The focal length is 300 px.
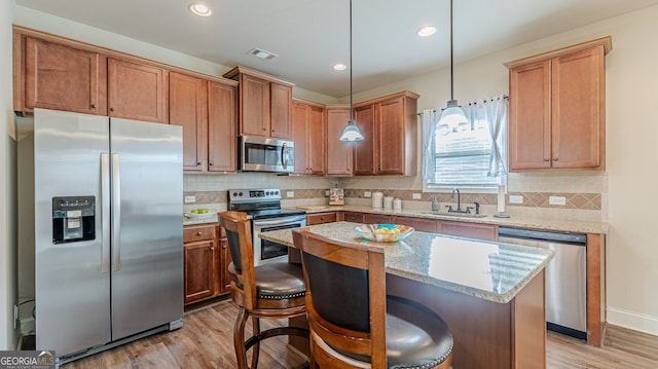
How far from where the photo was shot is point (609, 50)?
108 inches

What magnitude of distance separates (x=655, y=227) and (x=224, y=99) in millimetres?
4397

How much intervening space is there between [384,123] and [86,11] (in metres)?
3.39

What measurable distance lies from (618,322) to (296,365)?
2.95 m

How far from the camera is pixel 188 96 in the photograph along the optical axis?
3.24 metres

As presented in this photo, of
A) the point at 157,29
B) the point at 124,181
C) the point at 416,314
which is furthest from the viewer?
the point at 157,29

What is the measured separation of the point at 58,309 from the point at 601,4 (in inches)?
196

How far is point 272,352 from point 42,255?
1.78 m

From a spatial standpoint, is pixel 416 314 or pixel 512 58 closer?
pixel 416 314

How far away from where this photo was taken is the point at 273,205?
14.3ft

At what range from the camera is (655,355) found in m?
2.27

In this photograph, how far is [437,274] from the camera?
3.94 feet

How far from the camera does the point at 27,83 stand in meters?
2.32

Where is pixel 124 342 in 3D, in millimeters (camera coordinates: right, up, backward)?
(-1686, -1308, -2480)

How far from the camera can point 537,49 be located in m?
3.23

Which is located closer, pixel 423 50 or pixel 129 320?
pixel 129 320

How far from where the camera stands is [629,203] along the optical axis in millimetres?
2713

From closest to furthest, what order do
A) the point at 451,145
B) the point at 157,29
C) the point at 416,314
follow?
the point at 416,314 → the point at 157,29 → the point at 451,145

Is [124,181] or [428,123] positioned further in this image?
[428,123]

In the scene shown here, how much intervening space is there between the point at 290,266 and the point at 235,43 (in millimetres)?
2549

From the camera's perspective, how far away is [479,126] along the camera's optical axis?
3660 millimetres

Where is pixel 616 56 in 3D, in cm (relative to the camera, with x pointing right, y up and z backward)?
(266, 119, -278)

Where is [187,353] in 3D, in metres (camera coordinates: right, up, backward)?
(-1.10, -1.32, -2.34)
